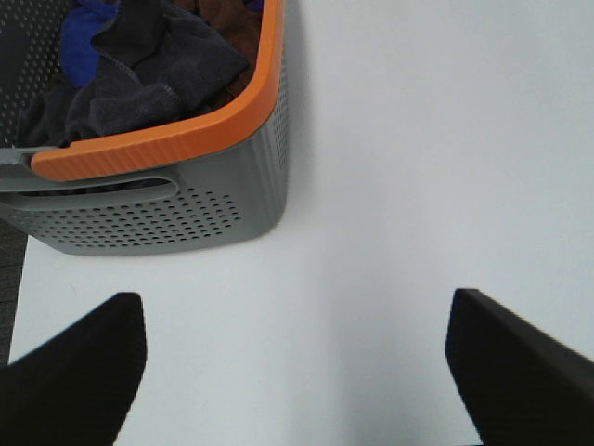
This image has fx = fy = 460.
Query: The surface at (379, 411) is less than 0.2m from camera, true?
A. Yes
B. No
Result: B. No
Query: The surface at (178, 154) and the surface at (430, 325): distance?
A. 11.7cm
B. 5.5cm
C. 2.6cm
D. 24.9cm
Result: D. 24.9cm
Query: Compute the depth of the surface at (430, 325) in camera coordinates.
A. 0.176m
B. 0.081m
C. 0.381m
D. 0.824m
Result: C. 0.381m
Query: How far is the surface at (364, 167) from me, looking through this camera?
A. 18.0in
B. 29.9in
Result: A. 18.0in
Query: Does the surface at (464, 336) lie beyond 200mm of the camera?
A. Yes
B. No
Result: B. No
